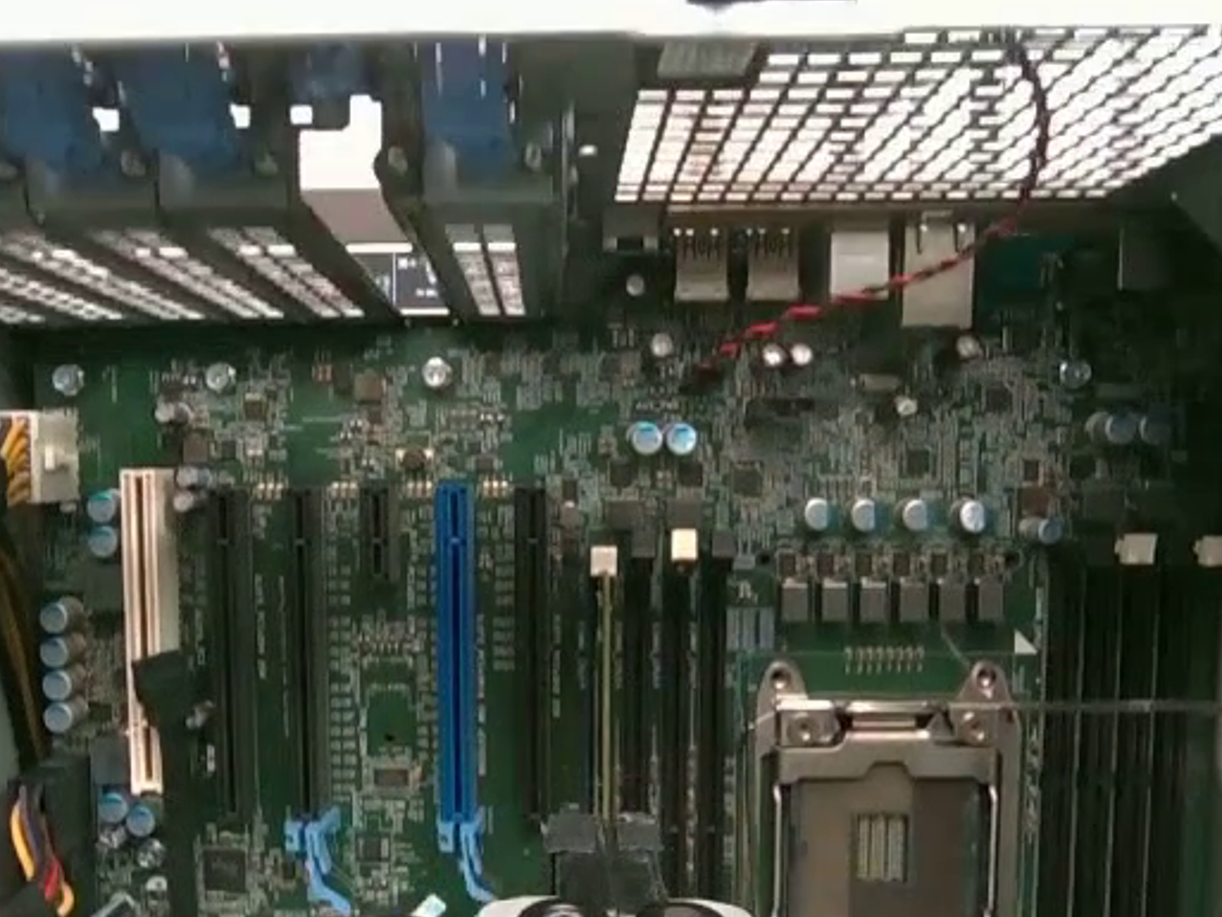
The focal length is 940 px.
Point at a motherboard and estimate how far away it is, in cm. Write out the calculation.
Position in the image: (484, 584)
Edges: (43, 650), (1044, 603)
Size in pixels = √((1044 − 43)² + (650 − 603)²) = 1002 px
Real size ≈ 27.3 cm
Distance from the camera = focal length × real size ÷ size in pixels = 940 × 27.3 ÷ 1002 = 25.6 cm
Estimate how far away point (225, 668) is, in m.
0.252
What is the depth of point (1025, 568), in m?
0.255
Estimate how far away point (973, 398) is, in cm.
25.2
